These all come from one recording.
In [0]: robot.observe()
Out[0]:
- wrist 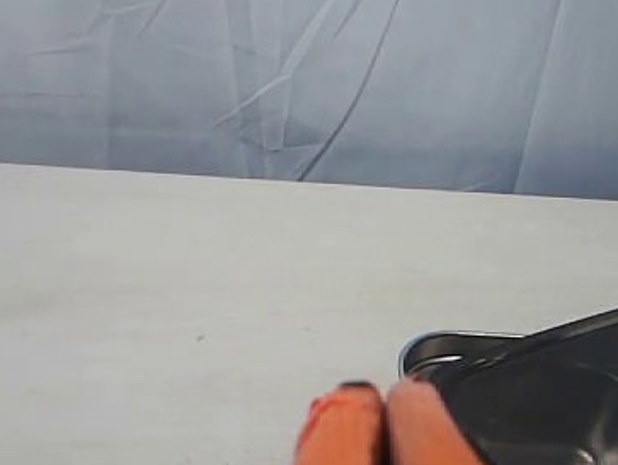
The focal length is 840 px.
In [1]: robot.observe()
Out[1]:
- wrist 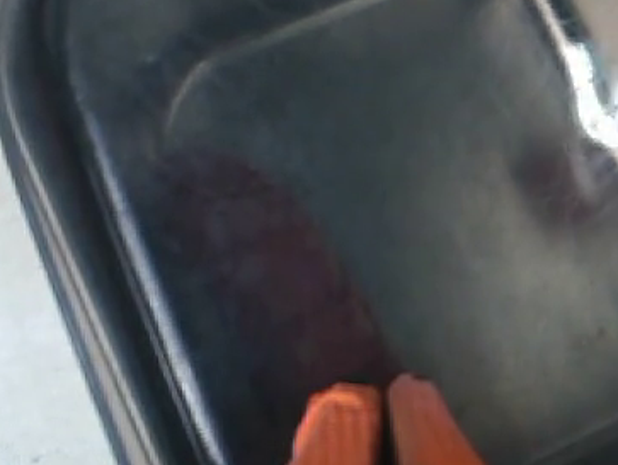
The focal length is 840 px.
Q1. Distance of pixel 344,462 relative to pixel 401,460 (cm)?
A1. Straight line: 0.6 centimetres.

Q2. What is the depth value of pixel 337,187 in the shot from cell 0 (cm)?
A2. Approximately 71.5 centimetres.

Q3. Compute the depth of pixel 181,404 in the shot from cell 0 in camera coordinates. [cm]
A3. Looks like 44.0 centimetres.

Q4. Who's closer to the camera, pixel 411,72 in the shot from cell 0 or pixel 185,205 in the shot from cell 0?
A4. Pixel 185,205 in the shot from cell 0 is nearer the lens.

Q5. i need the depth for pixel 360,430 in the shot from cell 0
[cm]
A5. Roughly 9.9 centimetres.

